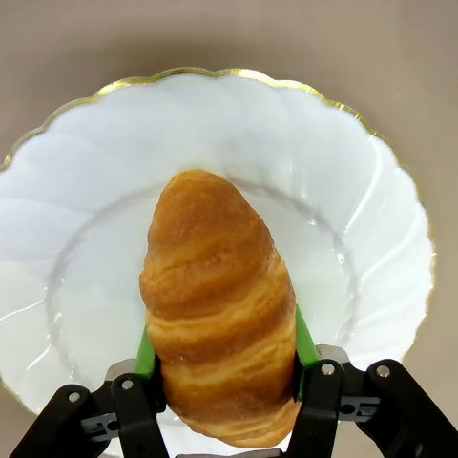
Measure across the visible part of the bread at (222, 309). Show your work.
Real size ≈ 5.4 cm
Endpoints: (146, 321), (295, 298)
Size in pixels = sqrt((295 - 146)^2 + (321 - 298)^2) = 151 px
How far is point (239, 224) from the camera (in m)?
0.107
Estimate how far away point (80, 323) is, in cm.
14.9
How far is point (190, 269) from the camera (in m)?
0.106
